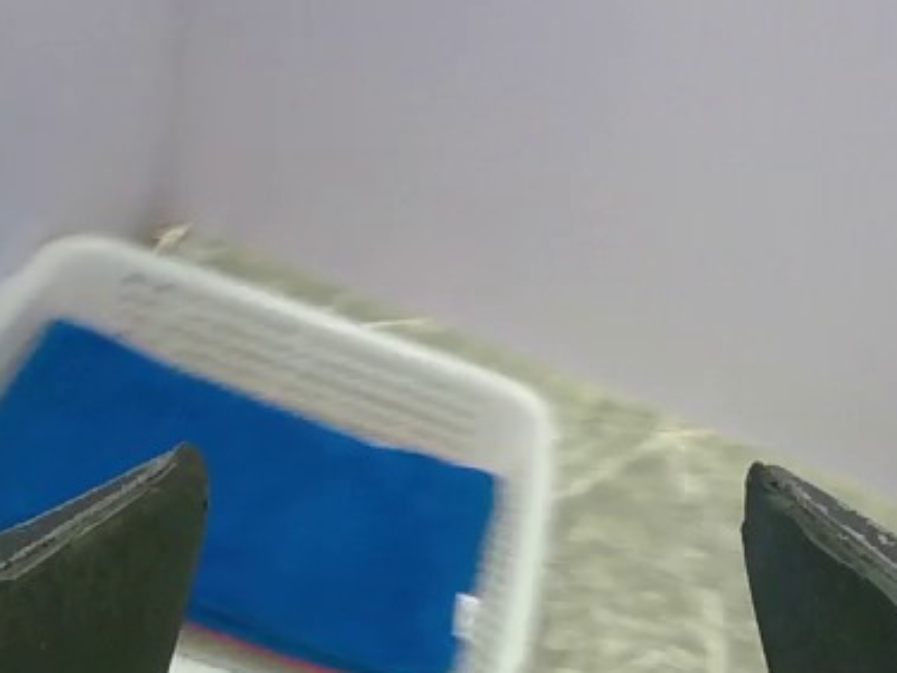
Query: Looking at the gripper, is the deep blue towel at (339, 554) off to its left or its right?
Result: Left
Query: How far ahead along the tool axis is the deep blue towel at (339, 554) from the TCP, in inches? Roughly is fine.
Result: 7 inches
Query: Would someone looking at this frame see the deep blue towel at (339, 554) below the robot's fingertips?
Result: Yes
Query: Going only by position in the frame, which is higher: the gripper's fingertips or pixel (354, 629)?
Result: The gripper's fingertips
